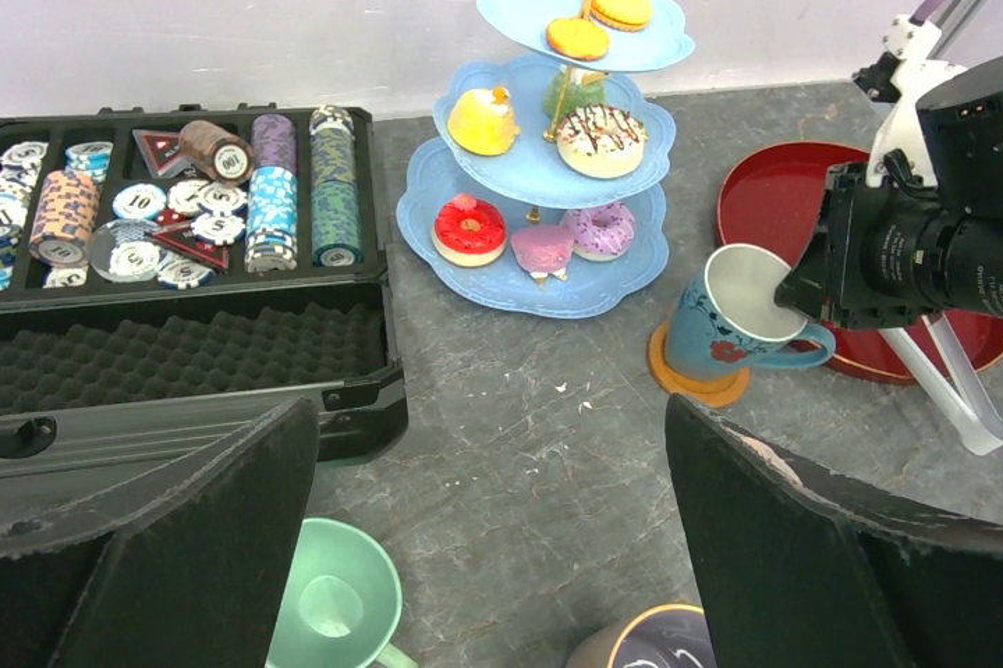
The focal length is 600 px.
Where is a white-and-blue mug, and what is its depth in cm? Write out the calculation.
Position in the image: (732, 330)
Edges: (736, 243), (752, 366)
Apparent size = sqrt((752 - 736)**2 + (366 - 243)**2) = 124 px
Actual size ~ 9.2 cm
Depth = focal length * actual size / apparent size = 600 * 9.2 / 124 = 44.5 cm
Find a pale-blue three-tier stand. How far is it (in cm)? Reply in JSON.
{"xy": [523, 180], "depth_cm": 47.1}
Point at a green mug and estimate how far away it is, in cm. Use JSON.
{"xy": [341, 594], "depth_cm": 39.1}
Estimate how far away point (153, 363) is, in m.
0.407
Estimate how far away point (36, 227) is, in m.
0.445
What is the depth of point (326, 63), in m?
0.614
